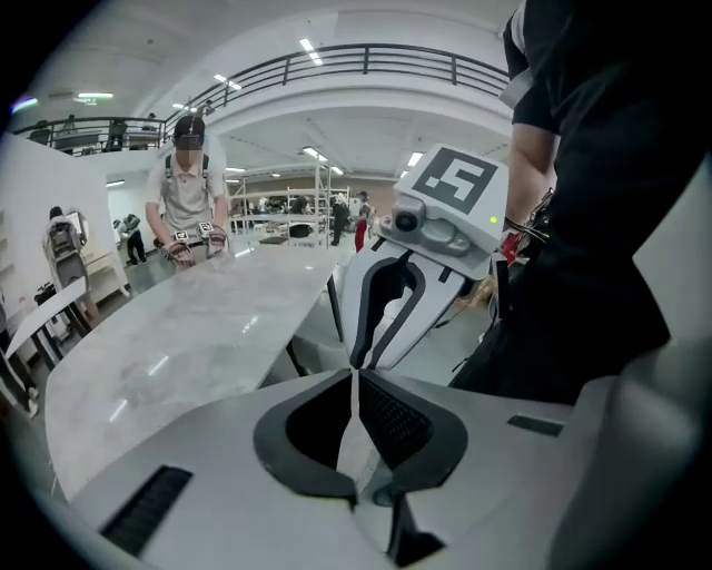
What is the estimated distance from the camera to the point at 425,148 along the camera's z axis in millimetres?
2854

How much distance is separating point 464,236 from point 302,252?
816mm

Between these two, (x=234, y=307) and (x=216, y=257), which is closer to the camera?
(x=234, y=307)

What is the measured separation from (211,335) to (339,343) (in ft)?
3.514

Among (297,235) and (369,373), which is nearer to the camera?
(369,373)

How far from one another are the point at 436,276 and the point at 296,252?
2.664ft

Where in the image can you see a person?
(190, 195)

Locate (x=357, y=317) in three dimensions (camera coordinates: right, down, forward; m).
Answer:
(0.001, 0.025, 0.129)

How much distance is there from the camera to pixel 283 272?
605 mm

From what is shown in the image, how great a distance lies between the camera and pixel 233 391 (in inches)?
8.21

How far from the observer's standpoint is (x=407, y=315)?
0.118m

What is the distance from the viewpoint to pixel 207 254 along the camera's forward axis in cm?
70.6

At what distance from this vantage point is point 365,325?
126mm

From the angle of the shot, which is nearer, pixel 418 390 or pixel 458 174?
pixel 418 390

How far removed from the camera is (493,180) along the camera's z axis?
0.295ft

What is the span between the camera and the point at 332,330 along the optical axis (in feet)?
4.665

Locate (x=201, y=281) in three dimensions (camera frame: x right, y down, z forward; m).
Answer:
(-0.577, -0.018, 0.499)

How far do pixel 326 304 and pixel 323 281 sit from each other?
3.969ft
